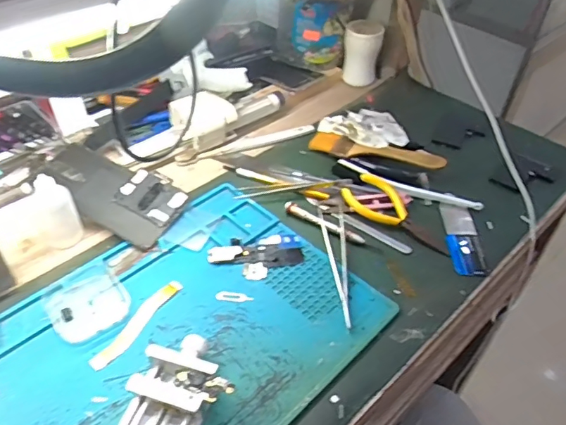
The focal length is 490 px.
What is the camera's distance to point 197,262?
48.8 centimetres

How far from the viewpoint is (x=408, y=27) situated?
26.19 inches

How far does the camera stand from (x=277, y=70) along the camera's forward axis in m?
0.775

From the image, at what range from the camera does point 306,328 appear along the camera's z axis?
0.436 m

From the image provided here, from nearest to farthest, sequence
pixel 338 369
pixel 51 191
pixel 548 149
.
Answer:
1. pixel 338 369
2. pixel 51 191
3. pixel 548 149

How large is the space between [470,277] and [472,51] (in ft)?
3.637

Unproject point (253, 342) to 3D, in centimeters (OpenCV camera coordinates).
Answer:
(-2.6, 11.3, 42.6)

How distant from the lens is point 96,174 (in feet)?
1.769

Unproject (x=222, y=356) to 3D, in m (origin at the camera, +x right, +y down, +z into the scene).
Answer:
(-0.051, 0.122, 0.416)

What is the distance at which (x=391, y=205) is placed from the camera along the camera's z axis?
54.2cm

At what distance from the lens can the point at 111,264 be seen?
0.483m

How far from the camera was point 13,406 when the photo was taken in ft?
1.250

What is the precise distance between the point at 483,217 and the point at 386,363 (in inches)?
9.15

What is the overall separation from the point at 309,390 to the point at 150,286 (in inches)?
6.99

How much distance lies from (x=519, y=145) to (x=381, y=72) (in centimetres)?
24.9

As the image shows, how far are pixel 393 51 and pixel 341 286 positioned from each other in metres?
0.440

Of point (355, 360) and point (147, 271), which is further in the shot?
point (147, 271)

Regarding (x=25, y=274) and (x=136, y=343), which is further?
(x=25, y=274)

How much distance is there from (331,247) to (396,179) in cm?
13.9

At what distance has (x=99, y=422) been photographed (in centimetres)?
37.3

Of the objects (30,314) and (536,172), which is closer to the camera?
(30,314)

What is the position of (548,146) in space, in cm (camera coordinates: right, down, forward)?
(34.1, -8.6, 62.9)

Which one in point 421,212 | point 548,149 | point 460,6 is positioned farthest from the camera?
point 460,6
